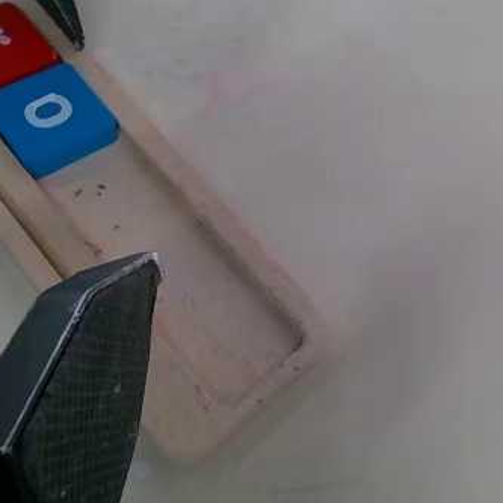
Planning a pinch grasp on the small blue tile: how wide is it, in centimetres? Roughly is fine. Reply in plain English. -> Probably around 3 centimeters.
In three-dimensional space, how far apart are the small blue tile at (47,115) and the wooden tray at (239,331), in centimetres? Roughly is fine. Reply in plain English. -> Somewhere around 9 centimeters.
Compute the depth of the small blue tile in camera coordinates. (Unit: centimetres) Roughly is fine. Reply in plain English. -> 19 centimeters.
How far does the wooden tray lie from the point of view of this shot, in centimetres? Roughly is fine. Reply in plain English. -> 17 centimeters or so.
